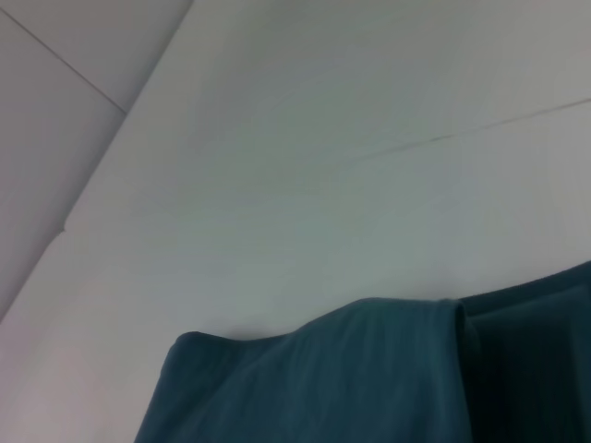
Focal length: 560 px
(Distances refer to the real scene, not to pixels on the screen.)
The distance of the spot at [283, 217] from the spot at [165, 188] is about 0.236 metres.
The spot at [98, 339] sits 0.531 metres from the camera.
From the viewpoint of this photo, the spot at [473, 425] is 0.249 metres away.
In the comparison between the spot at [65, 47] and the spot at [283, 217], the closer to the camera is the spot at [283, 217].
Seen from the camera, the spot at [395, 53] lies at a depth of 0.478 metres.
